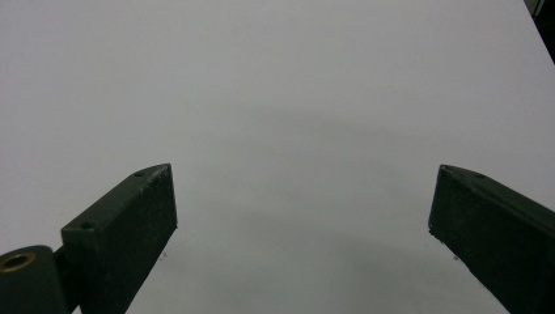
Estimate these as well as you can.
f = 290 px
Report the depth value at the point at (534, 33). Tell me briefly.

Looks like 22.0 centimetres.

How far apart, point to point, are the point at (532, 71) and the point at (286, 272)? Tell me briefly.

That's roughly 21.6 centimetres.

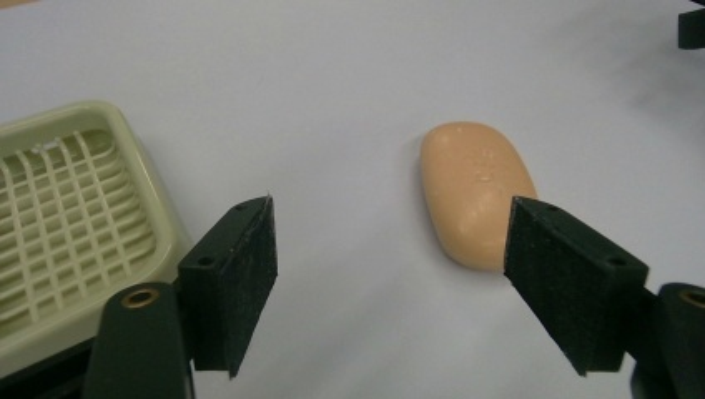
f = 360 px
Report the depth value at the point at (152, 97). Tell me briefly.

Looks like 23.9 centimetres.

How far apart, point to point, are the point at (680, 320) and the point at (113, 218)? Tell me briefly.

That's roughly 20.0 centimetres.

